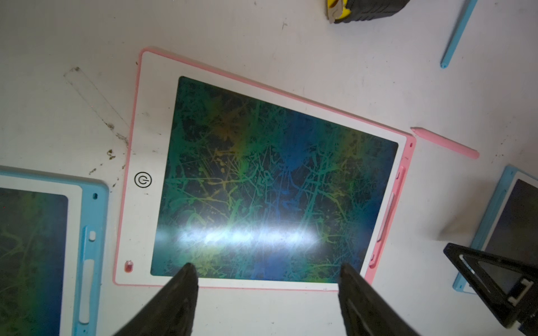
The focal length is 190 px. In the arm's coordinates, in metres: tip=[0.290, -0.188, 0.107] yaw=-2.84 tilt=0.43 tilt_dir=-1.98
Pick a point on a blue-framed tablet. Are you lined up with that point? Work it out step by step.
Blue-framed tablet: pixel (53, 209)
Where the gripper would land: (240, 207)
Gap right in the picture ≈ -0.145 m
Gap up in the picture ≈ 0.011 m
Picture right, in the arm's axes = (cos(yaw), sin(yaw)) = (cos(-2.84), sin(-2.84)) = (-0.955, -0.297)
Picture up, in the arm's axes = (-sin(yaw), cos(yaw)) = (0.297, -0.955)
Move = gap right × picture right + gap up × picture up = -0.145 × (-0.955, -0.297) + 0.011 × (0.297, -0.955) = (0.142, 0.033) m
Target = tip + move = (0.290, -0.188) + (0.142, 0.033) = (0.432, -0.155) m
Length of the move = √(0.142² + 0.033²) = 0.146 m
Lined up (within 0.02 m)? 0.146 ≥ 0.02, so no
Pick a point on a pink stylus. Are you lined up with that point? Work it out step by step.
Pink stylus: pixel (423, 133)
Where the gripper would land: (240, 207)
Gap right in the picture ≈ 0.218 m
Gap up in the picture ≈ 0.066 m
Picture right, in the arm's axes = (cos(yaw), sin(yaw)) = (cos(-2.84), sin(-2.84)) = (-0.955, -0.297)
Picture up, in the arm's axes = (-sin(yaw), cos(yaw)) = (0.297, -0.955)
Move = gap right × picture right + gap up × picture up = 0.218 × (-0.955, -0.297) + 0.066 × (0.297, -0.955) = (-0.189, -0.128) m
Target = tip + move = (0.290, -0.188) + (-0.189, -0.128) = (0.101, -0.316) m
Length of the move = √((-0.189)² + (-0.128)²) = 0.228 m
Lined up (within 0.02 m)? 0.228 ≥ 0.02, so no
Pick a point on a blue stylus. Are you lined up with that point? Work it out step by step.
Blue stylus: pixel (464, 23)
Where the gripper would land: (240, 207)
Gap right in the picture ≈ 0.253 m
Gap up in the picture ≈ 0.181 m
Picture right, in the arm's axes = (cos(yaw), sin(yaw)) = (cos(-2.84), sin(-2.84)) = (-0.955, -0.297)
Picture up, in the arm's axes = (-sin(yaw), cos(yaw)) = (0.297, -0.955)
Move = gap right × picture right + gap up × picture up = 0.253 × (-0.955, -0.297) + 0.181 × (0.297, -0.955) = (-0.188, -0.248) m
Target = tip + move = (0.290, -0.188) + (-0.188, -0.248) = (0.102, -0.436) m
Length of the move = √((-0.188)² + (-0.248)²) = 0.311 m
Lined up (within 0.02 m)? 0.311 ≥ 0.02, so no
